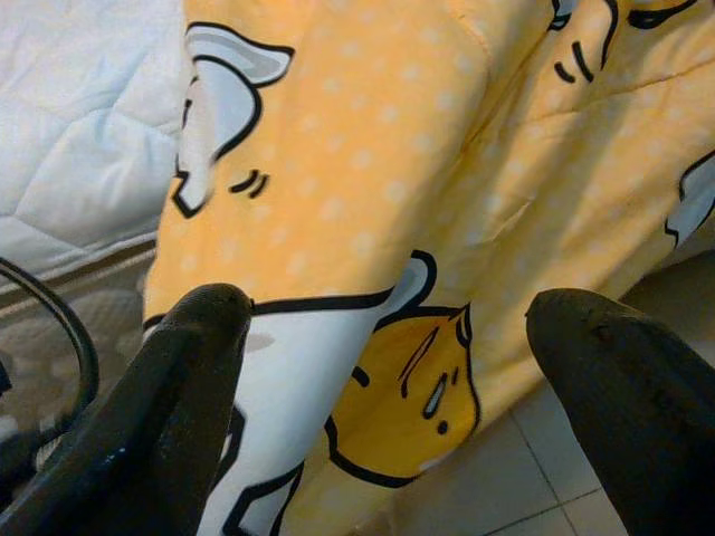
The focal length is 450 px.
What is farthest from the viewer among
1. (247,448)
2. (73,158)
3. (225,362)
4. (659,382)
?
(73,158)

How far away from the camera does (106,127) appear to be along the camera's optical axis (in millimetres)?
353

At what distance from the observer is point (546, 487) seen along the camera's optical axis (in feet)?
2.191

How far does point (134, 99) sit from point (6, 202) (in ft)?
0.404

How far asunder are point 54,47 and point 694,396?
52.5 cm

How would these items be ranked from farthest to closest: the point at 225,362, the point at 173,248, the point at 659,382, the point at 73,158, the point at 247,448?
1. the point at 73,158
2. the point at 173,248
3. the point at 247,448
4. the point at 225,362
5. the point at 659,382

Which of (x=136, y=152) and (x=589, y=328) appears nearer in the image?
(x=589, y=328)

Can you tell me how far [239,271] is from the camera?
0.601ft

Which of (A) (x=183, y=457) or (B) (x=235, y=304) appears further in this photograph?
(B) (x=235, y=304)

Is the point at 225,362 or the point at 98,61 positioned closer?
the point at 225,362

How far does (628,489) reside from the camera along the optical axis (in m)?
0.074

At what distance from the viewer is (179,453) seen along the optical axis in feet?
0.214

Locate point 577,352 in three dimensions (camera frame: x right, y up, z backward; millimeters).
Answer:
(41, -16, -84)

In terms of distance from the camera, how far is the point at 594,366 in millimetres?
79

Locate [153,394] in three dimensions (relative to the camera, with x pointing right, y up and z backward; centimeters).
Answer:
(-2.8, -1.8, -6.2)

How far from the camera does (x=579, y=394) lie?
0.086 m

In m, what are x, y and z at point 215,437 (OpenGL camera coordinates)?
(-0.026, -0.031, -0.082)

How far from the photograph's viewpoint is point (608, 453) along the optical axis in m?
0.079

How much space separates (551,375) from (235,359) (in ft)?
0.223

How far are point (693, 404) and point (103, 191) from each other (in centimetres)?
37.7

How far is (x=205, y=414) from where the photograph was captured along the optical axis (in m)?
0.075
